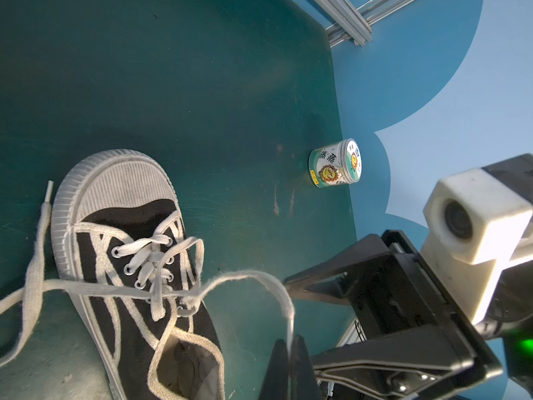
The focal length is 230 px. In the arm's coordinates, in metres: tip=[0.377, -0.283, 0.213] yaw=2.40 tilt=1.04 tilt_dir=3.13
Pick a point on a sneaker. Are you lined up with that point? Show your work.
Sneaker: pixel (120, 243)
Where the gripper would land if lowered vertically: (142, 299)
Offset right in the picture ≈ -0.013 m
Offset up in the picture ≈ 0.041 m
Picture right, in the arm's axes = (cos(yaw), sin(yaw)) = (cos(2.40), sin(2.40)) = (-0.737, 0.675)
Picture up, in the arm's axes = (-sin(yaw), cos(yaw)) = (-0.675, -0.737)
Move = offset right × picture right + offset up × picture up = -0.013 × (-0.737, 0.675) + 0.041 × (-0.675, -0.737) = (-0.018, -0.039) m
Target = tip + move = (0.377, -0.283) + (-0.018, -0.039) = (0.359, -0.322) m
Distance to move = √((-0.018)² + (-0.039)²) = 0.043 m
Lined up (within 0.02 m)? 0.043 ≥ 0.02, so no
